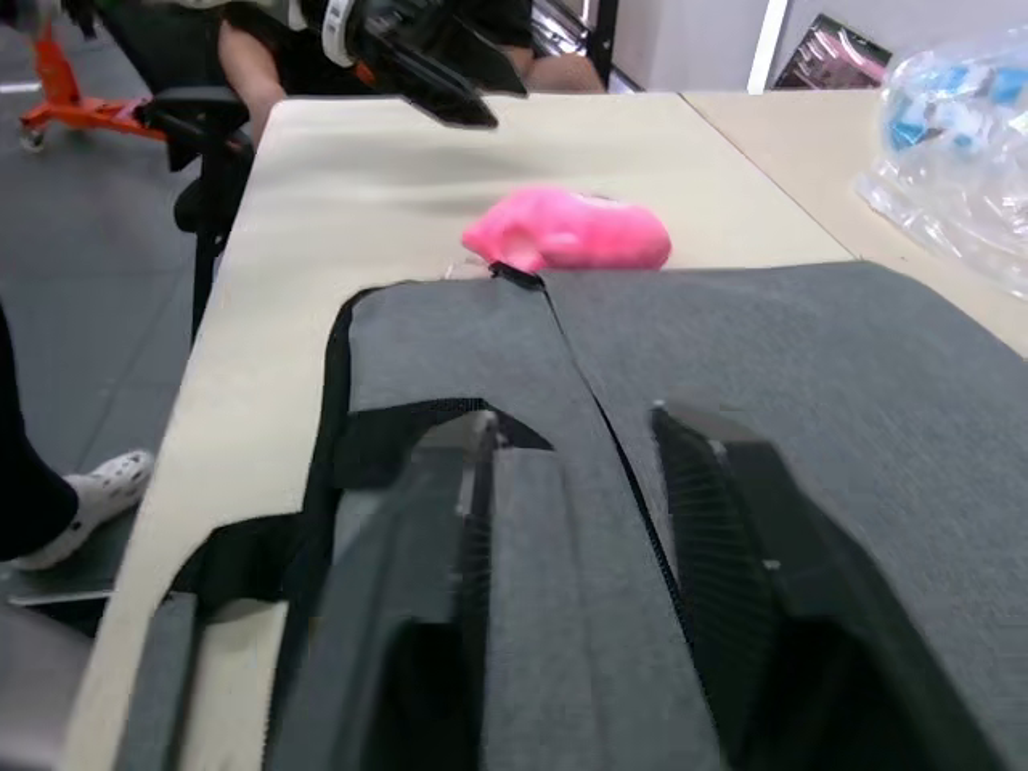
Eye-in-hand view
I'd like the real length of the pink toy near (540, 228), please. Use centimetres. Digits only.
10.2
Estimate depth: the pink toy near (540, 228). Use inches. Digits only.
12.4
